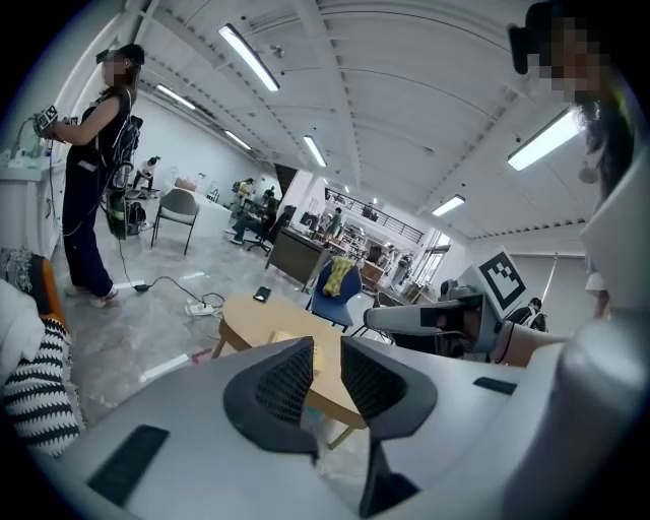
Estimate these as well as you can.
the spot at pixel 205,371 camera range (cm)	5.1
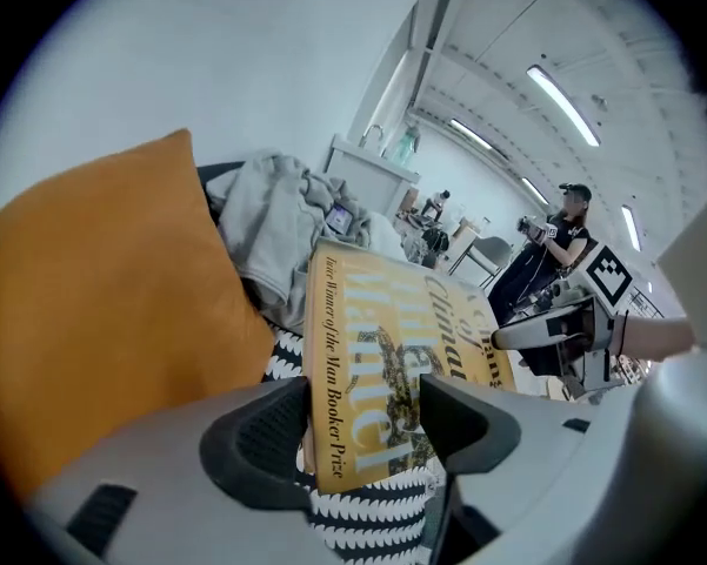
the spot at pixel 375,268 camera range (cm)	11.8
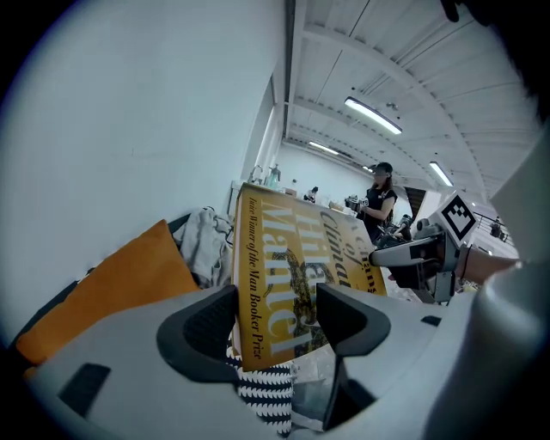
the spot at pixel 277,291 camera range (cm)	8.6
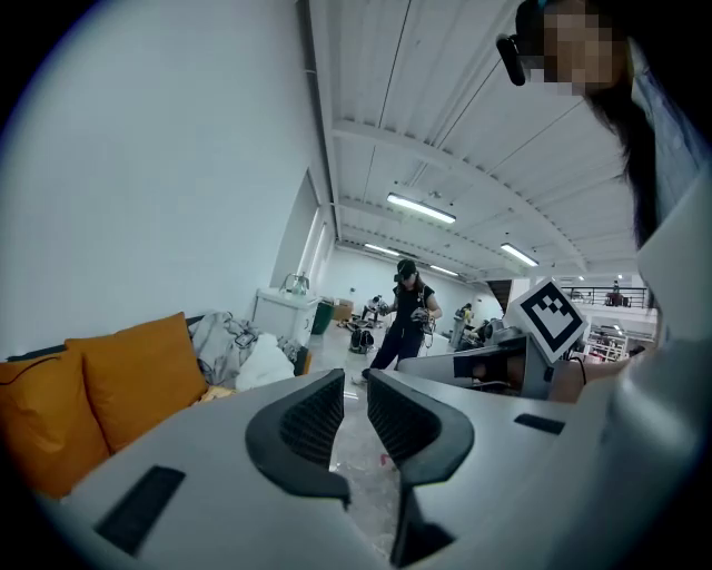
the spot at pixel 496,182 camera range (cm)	157.4
